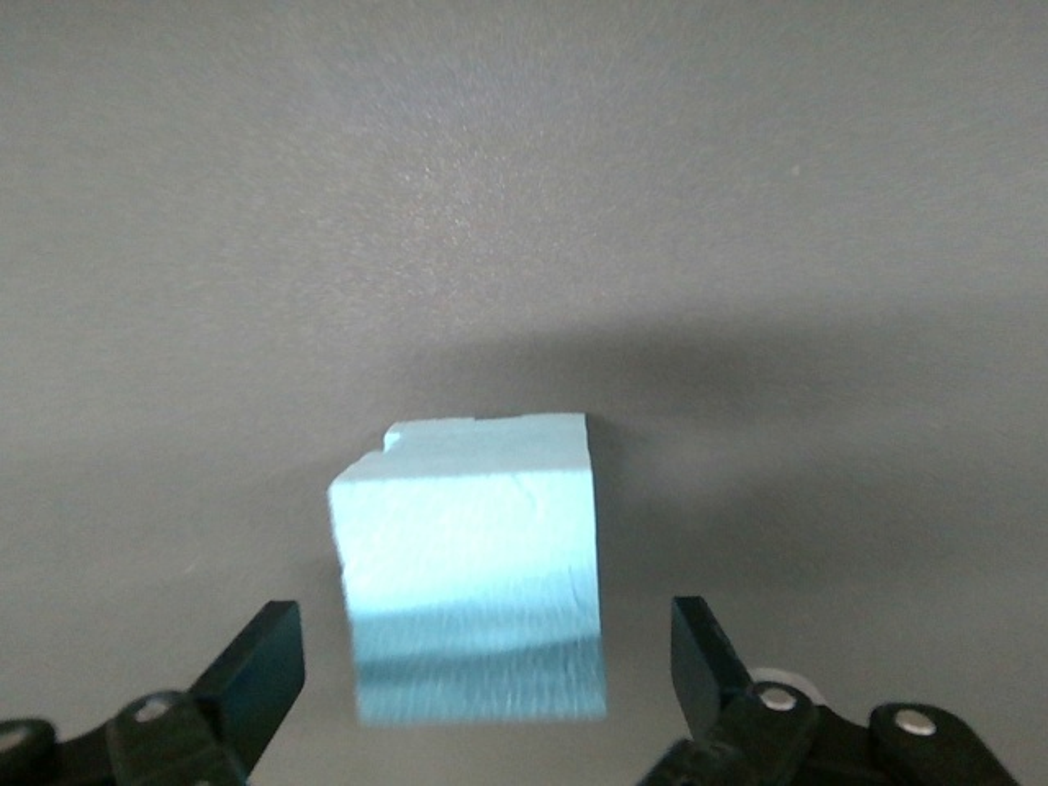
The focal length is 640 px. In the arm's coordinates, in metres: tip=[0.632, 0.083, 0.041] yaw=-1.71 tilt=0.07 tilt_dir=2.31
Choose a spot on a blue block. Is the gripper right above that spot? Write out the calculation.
Blue block: pixel (464, 524)
Going straight down, the gripper lands at: (489, 640)
Error right in the image ≈ -0.001 m
Error up in the image ≈ 0.039 m
Image right, in the arm's axes = (cos(yaw), sin(yaw)) = (cos(-1.71), sin(-1.71)) = (-0.139, -0.990)
Image up, in the arm's axes = (-sin(yaw), cos(yaw)) = (0.990, -0.139)
Move = error right × image right + error up × image up = -0.001 × (-0.139, -0.990) + 0.039 × (0.990, -0.139) = (0.039, -0.004) m
New position = tip + move = (0.632, 0.083) + (0.039, -0.004) = (0.671, 0.079) m
Length of the move = √(0.039² + (-0.004)²) = 0.039 m
Lined up (within 0.02 m)? 0.039 ≥ 0.02, so no
